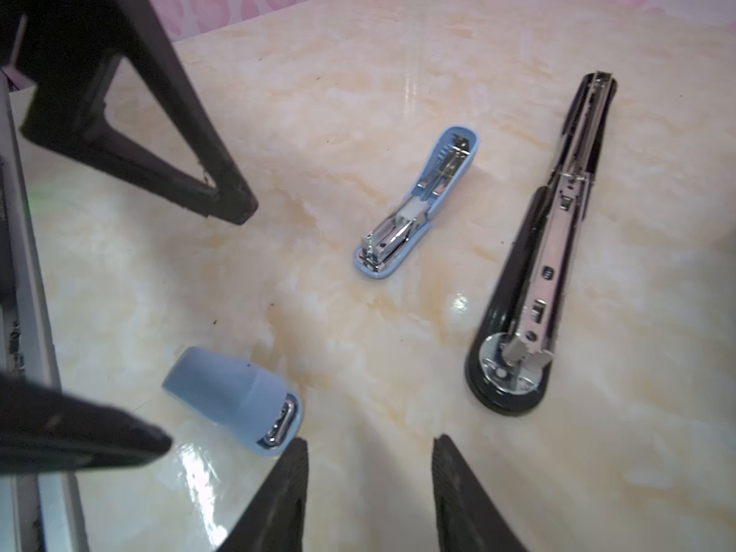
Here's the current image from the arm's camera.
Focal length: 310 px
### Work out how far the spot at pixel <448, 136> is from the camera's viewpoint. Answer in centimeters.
Roughly 20.7 centimeters.

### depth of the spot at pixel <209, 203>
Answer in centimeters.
Roughly 12.7 centimeters.

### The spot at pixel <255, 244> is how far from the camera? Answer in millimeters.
Roughly 212 millimeters.

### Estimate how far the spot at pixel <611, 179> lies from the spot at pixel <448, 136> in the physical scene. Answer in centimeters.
Roughly 13.2 centimeters.

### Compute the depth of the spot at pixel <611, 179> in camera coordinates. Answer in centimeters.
Roughly 23.1 centimeters.

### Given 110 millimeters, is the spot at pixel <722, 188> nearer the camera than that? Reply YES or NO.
NO.

